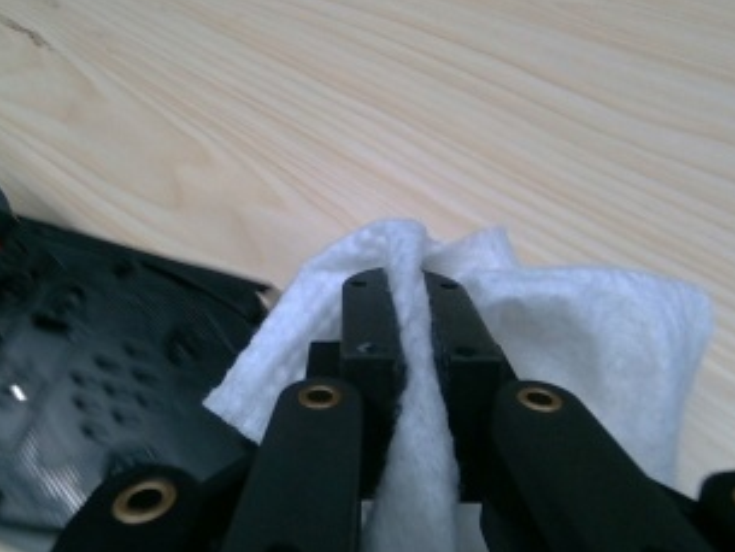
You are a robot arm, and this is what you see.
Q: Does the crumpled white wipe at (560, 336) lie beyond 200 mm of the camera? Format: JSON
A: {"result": false}
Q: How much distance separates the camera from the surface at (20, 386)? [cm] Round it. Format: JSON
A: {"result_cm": 10}
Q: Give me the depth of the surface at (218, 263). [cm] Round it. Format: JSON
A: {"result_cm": 16}
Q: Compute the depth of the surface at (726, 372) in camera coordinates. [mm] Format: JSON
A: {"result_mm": 134}
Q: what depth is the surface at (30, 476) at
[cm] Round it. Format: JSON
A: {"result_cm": 10}
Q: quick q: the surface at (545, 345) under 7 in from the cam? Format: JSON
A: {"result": true}
